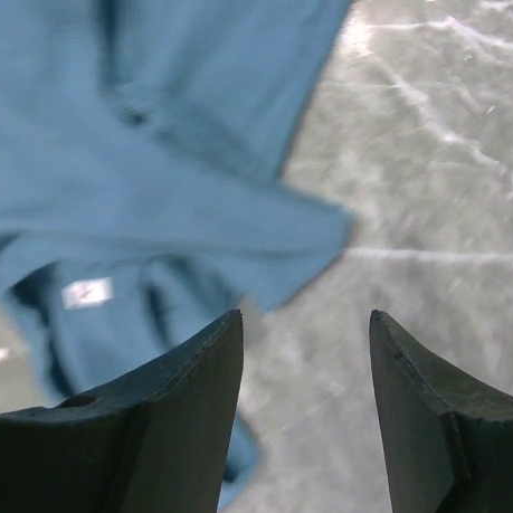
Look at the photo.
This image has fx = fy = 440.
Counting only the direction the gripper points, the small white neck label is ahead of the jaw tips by 47 mm.
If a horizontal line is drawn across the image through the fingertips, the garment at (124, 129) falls above it.
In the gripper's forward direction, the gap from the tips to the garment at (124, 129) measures 82 mm.
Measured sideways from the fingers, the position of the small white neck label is 111 mm to the left.
